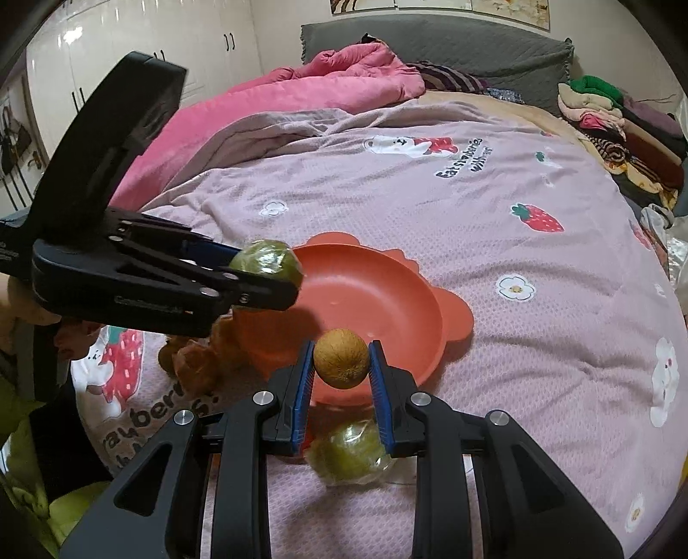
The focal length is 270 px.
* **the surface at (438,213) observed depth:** 0.267 metres
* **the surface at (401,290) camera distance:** 0.198 metres
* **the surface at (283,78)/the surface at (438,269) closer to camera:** The surface at (438,269)
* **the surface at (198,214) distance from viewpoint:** 0.335 metres
